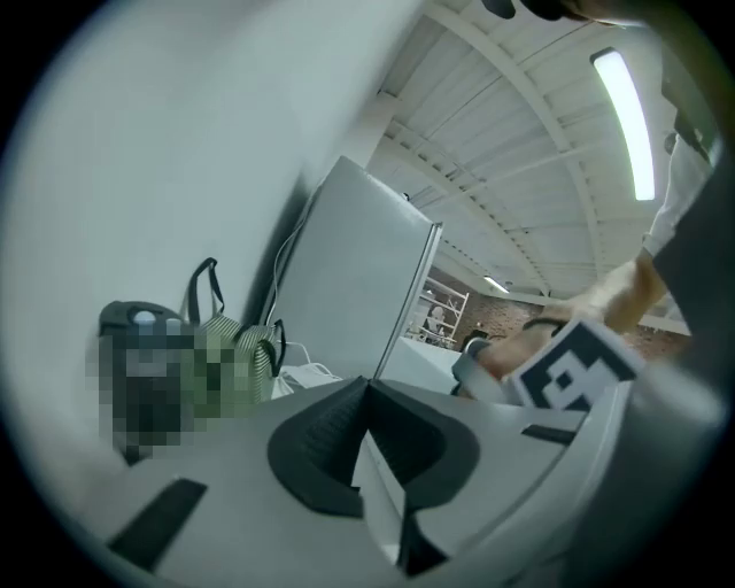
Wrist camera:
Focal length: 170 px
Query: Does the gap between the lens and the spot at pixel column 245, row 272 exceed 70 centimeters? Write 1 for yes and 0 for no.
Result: 0
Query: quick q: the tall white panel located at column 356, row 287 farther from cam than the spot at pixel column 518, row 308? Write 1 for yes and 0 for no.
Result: 0
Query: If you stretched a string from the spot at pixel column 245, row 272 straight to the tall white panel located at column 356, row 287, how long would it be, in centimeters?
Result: 47.0 centimeters
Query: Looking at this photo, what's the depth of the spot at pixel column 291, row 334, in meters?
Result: 0.706 meters
